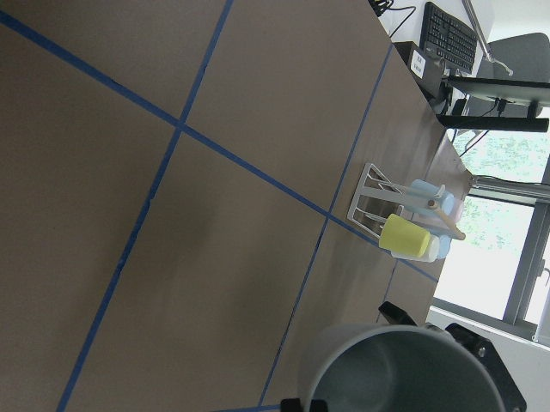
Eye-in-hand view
I need to know: is point x=355, y=107 over 80 inches from the camera? Yes or no?
no
Using depth, how far is point x=498, y=228 from point x=271, y=69, in inches? Tell me briefly.
The actual distance between point x=498, y=228 and point x=271, y=69 is close to 100.1 inches.
does point x=16, y=245 sit closer to the lens than point x=332, y=155 does
Yes or no?
yes
Please tell me the depth of point x=498, y=228 as seen from the camera. (Unit: inches) Tell me briefly.
Measured from the camera, point x=498, y=228 is 104.1 inches away.
Looking at this photo, what's the depth of point x=411, y=69, in inches? Tell me briefly.
Seen from the camera, point x=411, y=69 lies at a depth of 40.0 inches.
is point x=320, y=326 nearer to camera compared to point x=271, y=69
Yes or no?
no
